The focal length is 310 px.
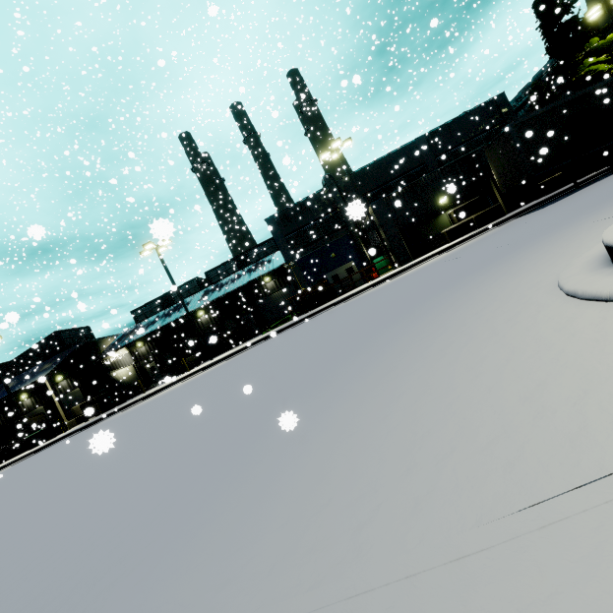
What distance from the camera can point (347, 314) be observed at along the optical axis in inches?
410

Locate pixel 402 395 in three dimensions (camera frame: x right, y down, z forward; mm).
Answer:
(707, 650, 2319)

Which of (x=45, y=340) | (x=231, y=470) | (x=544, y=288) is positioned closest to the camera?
(x=231, y=470)

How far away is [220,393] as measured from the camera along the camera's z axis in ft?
23.0

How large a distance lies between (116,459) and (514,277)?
6663 mm

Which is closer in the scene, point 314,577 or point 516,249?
point 314,577

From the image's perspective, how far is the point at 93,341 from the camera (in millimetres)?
36190

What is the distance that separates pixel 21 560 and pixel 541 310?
198 inches

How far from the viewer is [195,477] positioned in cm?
270

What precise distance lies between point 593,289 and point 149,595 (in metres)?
3.32

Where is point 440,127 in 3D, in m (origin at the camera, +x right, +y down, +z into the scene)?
(12.58, -16.85, 29.46)

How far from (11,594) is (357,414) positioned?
279cm

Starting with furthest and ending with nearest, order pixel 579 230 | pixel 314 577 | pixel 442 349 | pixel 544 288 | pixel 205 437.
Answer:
pixel 579 230 > pixel 205 437 > pixel 544 288 > pixel 442 349 > pixel 314 577

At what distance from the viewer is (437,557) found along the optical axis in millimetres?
1022

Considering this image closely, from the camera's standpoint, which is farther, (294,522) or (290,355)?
(290,355)

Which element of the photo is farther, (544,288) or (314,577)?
(544,288)

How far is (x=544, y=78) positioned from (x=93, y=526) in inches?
2636

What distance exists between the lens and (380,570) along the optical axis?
107cm

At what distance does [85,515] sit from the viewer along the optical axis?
3183mm

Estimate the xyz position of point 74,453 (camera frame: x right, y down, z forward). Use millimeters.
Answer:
(-7107, 4484, 9670)

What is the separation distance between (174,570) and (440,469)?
4.68ft

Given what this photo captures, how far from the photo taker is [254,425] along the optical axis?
338cm

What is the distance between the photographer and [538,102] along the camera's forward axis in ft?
142
